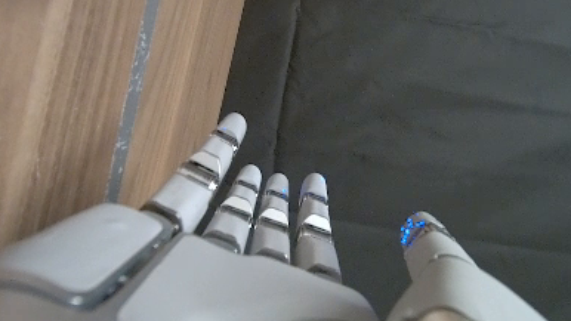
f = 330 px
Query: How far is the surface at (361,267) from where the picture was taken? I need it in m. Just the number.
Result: 0.497
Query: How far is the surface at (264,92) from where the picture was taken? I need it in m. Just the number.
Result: 0.490
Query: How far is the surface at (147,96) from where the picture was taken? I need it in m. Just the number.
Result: 0.249
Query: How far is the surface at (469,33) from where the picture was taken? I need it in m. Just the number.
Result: 0.490
